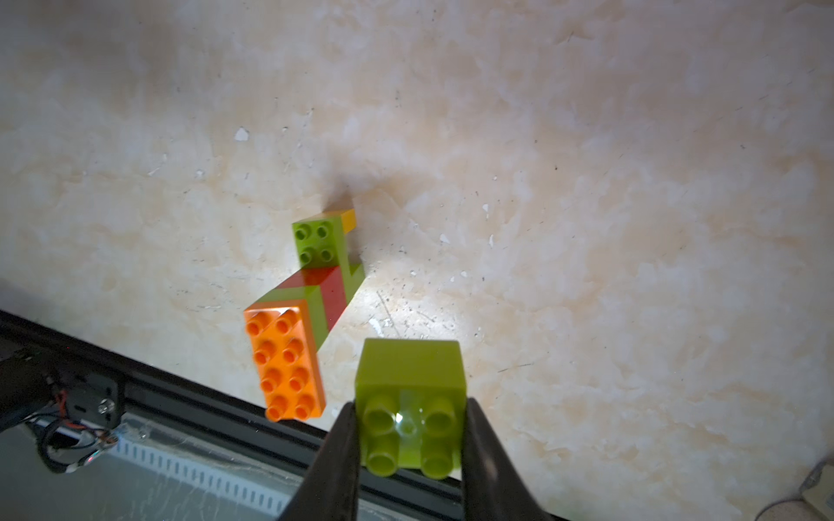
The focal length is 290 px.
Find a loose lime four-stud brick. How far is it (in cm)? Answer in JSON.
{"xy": [410, 397], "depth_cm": 8.3}
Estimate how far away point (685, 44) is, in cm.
21.2
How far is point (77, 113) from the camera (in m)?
0.269
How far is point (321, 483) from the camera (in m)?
0.062
